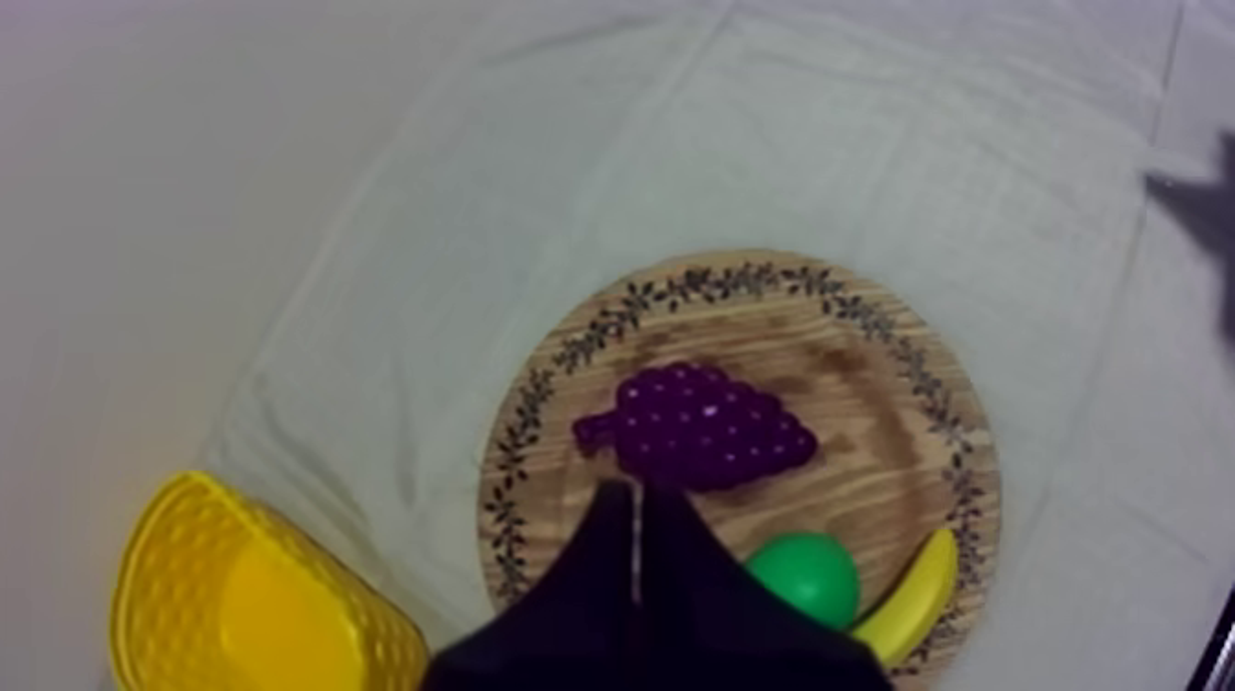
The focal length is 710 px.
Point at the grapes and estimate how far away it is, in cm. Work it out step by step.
Position in the image: (699, 423)
Edge pixels: (616, 395), (788, 470)
Size in the image = √((788 − 616)² + (470 − 395)²) = 188 px
True size ≈ 10.9 cm
Depth = focal length × true size ÷ size in the image = 710 × 10.9 ÷ 188 = 41.2 cm
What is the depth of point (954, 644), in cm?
35.6
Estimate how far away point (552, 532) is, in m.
0.44
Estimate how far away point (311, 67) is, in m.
0.47
